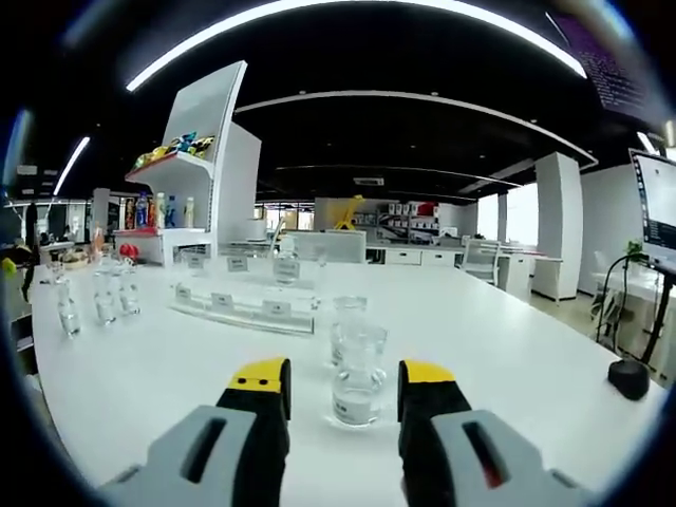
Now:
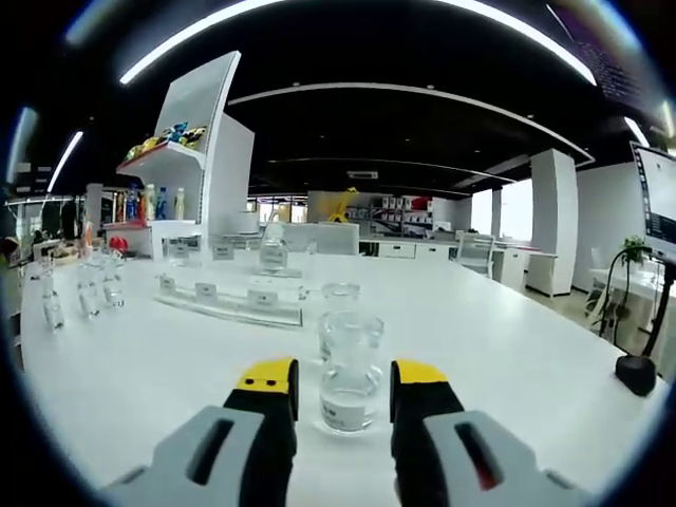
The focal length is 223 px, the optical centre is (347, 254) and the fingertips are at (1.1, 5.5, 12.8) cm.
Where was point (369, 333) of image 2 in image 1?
[375, 340]
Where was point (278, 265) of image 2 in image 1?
[291, 277]
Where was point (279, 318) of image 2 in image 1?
[292, 326]
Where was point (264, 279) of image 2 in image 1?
[278, 290]
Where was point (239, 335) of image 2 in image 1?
[255, 342]
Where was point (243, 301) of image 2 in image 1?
[258, 310]
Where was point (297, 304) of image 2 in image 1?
[309, 313]
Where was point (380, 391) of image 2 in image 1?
[384, 390]
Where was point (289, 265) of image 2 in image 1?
[302, 277]
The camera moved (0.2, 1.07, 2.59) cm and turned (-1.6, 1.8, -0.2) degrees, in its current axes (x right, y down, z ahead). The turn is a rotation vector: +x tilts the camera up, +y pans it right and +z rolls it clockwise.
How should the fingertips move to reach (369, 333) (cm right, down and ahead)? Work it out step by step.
In image 1: (375, 340)
Lens distortion: small
Without the rotation = (375, 340) rotated by (1.6, -1.8, 0.2) degrees = (367, 333)
Parallax in x = 367 − 369 = -2 px, too small to triangulate
Estimated depth ≈ 12.8 cm
Right of the camera ≈ 1.4 cm
Down from the camera ≈ 4.8 cm
From the fingertips = (right, down, depth) − fingertips = (1.4, 4.8, 12.8) − (1.1, 5.5, 12.8) = (0.3, -0.7, 0.0) cm
Would the fingertips close on that exact spot? yes
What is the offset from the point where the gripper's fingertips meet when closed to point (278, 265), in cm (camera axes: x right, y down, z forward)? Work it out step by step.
In image 1: (291, 277)
Lens distortion: small
Without the rotation = (291, 277) rotated by (1.6, -1.8, 0.2) degrees = (284, 271)
Parallax in x = 284 − 278 = 6 px, too small to triangulate
Estimated depth ≈ 35.6 cm
Right of the camera ≈ -11.4 cm
Down from the camera ≈ 1.9 cm
From the fingertips = (right, down, depth) − fingertips = (-11.4, 1.9, 35.6) − (1.1, 5.5, 12.8) = (-12.5, -3.6, 22.8) cm
Would the fingertips close on that exact spot? no
